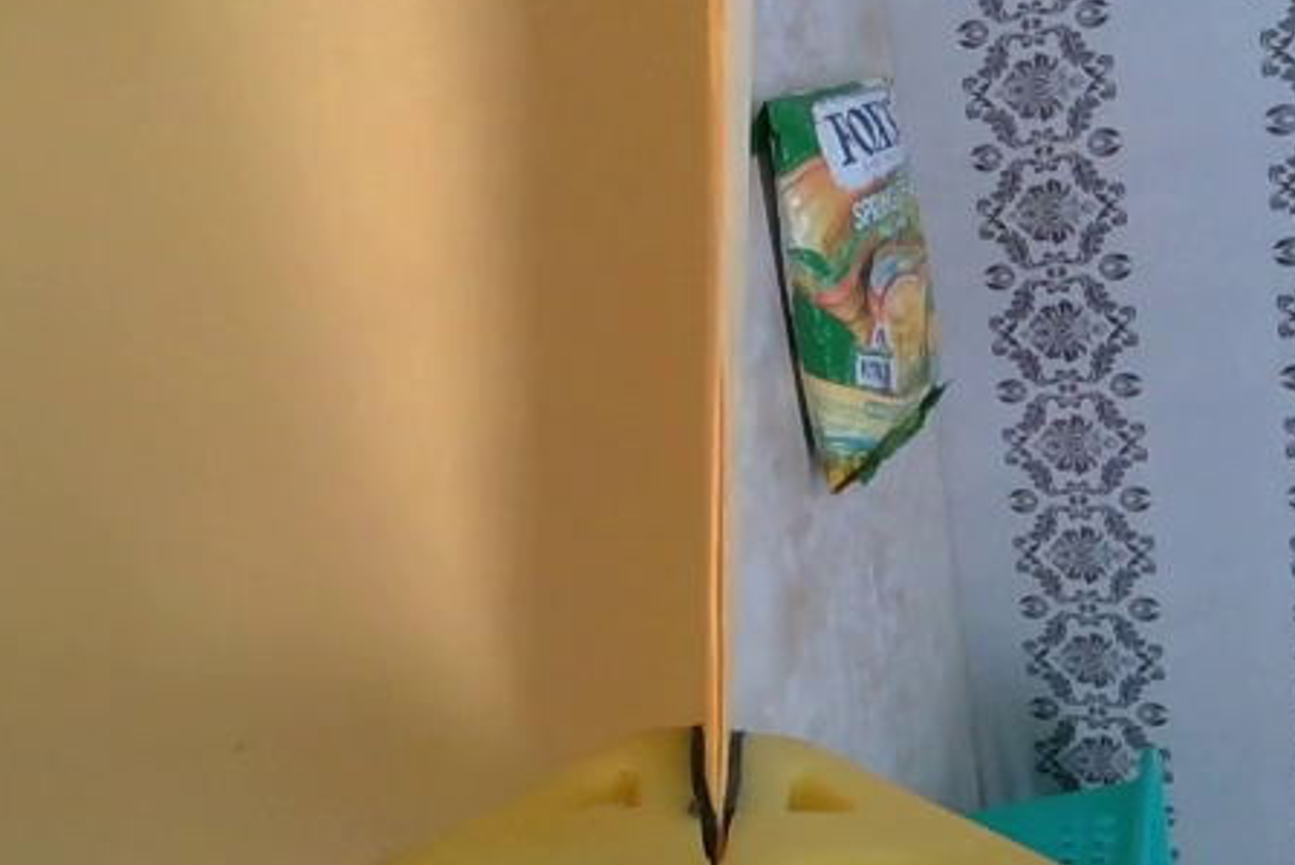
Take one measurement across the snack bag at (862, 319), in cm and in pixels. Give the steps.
True size ≈ 13.9 cm
Endpoints: (823, 92), (887, 457)
Size in the image = sqrt((887 - 823)^2 + (457 - 92)^2) = 371 px
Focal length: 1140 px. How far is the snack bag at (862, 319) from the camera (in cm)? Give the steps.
Distance from the camera = focal length * true size / size in the image = 1140 * 13.9 / 371 = 42.7 cm
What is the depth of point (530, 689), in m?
0.121
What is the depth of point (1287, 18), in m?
0.493
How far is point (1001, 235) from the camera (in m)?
0.566
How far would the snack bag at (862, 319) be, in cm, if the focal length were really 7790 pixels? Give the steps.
Distance from the camera = focal length * true size / size in the image = 7790 * 13.9 / 371 = 291.9 cm
